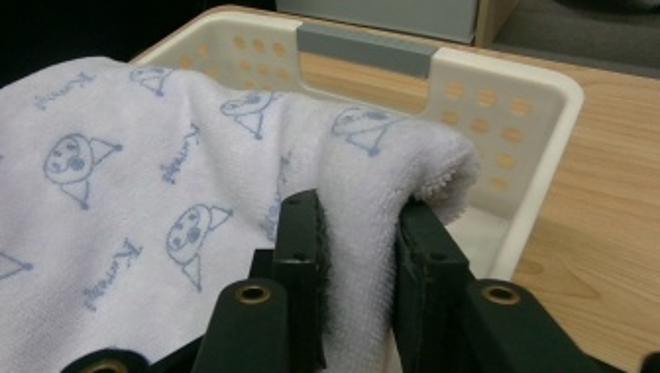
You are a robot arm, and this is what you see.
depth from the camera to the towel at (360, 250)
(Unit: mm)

From the viewpoint of this photo, the towel at (360, 250) is 88 mm away.

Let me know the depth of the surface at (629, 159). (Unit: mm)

Along the camera's viewing axis, the surface at (629, 159) is 251 mm out.

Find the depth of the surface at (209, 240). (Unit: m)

The surface at (209, 240) lies at roughly 0.121 m from the camera.

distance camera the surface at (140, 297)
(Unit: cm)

Along the camera's viewing axis, the surface at (140, 297) is 11.9 cm out.

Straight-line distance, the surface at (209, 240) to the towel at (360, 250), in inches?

The surface at (209, 240) and the towel at (360, 250) are 2.1 in apart.

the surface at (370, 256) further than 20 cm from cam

No.

